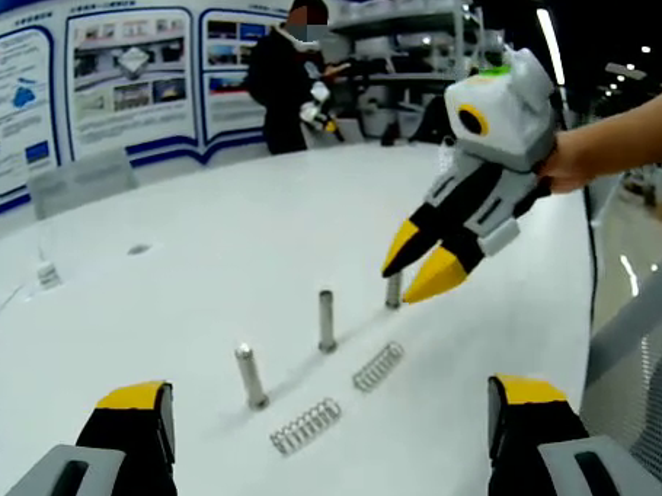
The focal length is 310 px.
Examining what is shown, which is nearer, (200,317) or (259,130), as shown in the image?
(200,317)

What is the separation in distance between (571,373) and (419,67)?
2543 mm

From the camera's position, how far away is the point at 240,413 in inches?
7.86

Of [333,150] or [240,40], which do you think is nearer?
[333,150]

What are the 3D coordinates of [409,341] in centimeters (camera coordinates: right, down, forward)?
(7.3, 8.6, 27.0)

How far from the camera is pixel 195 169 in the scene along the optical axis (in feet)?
7.006

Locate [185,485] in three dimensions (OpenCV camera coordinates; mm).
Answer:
(-93, 155, 139)

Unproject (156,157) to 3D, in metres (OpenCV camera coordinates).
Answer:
(-1.236, -0.634, 1.870)

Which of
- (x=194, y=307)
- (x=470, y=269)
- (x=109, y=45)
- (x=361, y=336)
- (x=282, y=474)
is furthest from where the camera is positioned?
(x=109, y=45)

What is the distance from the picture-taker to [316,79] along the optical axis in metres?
1.402

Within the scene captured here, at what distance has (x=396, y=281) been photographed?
0.988 feet

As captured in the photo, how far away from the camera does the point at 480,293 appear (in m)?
0.332

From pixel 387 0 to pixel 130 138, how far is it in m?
2.332

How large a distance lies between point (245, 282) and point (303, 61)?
142.2 centimetres

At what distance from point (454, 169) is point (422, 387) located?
0.181m

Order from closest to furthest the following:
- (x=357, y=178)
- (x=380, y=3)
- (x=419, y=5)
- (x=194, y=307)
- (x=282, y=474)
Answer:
(x=282, y=474) → (x=194, y=307) → (x=357, y=178) → (x=419, y=5) → (x=380, y=3)

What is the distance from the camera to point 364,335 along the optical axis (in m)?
0.281

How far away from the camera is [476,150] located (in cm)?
21.9

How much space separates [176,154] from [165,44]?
2.766 feet

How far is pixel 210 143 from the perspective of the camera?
214.5 centimetres

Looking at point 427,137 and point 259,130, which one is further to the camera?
point 259,130

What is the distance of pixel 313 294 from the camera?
34.5 centimetres

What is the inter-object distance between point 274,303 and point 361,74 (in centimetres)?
249.3
